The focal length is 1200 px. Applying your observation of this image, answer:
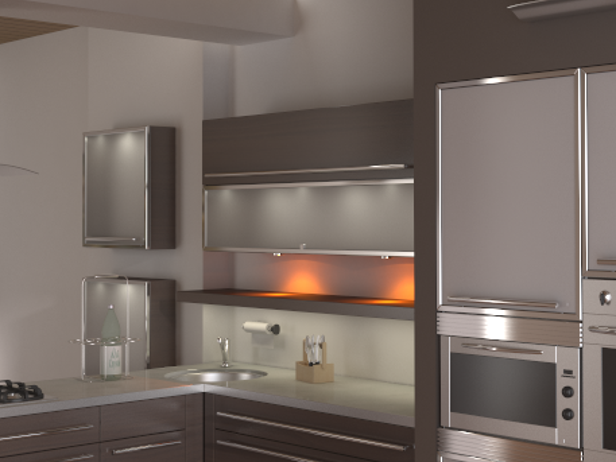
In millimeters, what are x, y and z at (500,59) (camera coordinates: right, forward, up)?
(616, 3772, 547)

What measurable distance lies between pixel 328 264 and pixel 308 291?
0.19 m

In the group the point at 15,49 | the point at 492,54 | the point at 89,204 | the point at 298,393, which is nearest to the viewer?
the point at 492,54

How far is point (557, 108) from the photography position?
3.61 metres

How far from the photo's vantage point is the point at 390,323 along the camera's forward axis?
502 centimetres

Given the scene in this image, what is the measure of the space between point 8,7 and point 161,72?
1.33m

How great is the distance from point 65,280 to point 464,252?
3687mm

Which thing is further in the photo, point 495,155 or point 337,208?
point 337,208

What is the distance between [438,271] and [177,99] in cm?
235

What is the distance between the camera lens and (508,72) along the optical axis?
12.3 ft

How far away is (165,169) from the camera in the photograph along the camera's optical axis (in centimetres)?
590

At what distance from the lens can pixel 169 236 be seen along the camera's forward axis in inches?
233

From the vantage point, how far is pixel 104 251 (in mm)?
6445

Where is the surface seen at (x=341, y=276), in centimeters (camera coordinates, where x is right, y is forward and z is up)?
(15, 525, -20)

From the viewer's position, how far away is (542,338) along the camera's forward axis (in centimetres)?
367

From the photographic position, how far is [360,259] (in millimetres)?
5158

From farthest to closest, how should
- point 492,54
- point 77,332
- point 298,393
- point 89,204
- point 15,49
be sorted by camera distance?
point 15,49
point 77,332
point 89,204
point 298,393
point 492,54

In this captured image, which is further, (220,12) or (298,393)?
(220,12)

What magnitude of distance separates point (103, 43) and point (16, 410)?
8.32 ft

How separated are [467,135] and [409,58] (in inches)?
43.6

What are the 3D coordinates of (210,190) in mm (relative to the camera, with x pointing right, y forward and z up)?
(-436, 5453, 184)

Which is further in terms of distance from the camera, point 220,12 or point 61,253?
point 61,253

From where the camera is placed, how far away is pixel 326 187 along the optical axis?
4.86m
